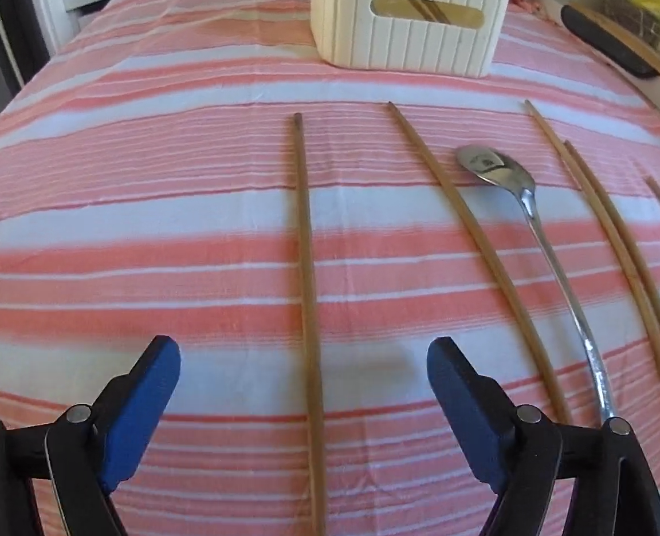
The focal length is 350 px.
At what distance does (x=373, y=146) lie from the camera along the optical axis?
192 millimetres

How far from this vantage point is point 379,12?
20.9 cm

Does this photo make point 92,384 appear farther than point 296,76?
No

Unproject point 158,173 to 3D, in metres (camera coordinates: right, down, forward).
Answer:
(-0.092, -0.050, 0.171)

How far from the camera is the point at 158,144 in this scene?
185 millimetres

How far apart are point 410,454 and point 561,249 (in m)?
0.131

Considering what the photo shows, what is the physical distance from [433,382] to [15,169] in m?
0.284

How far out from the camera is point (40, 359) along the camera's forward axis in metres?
0.109

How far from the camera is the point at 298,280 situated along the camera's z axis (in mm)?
142

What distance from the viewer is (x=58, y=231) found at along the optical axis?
0.145 m

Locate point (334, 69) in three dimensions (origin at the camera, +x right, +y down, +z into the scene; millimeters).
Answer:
(6, -154, 245)

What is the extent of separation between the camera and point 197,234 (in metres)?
0.151

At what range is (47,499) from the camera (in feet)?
0.257

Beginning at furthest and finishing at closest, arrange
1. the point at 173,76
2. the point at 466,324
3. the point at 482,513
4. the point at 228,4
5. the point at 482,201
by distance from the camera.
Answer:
1. the point at 228,4
2. the point at 173,76
3. the point at 482,201
4. the point at 466,324
5. the point at 482,513

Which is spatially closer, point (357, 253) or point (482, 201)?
point (357, 253)

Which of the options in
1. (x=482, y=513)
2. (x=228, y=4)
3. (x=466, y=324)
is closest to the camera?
(x=482, y=513)

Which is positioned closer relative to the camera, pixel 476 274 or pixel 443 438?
pixel 443 438

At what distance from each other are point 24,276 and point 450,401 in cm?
19.3

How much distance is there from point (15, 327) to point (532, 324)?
9.22 inches

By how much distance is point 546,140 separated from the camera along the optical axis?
21.8cm

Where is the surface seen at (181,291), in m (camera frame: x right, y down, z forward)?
(-0.060, 0.010, 0.135)

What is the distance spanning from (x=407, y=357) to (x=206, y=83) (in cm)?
22.9

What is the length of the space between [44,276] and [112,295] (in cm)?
4.5
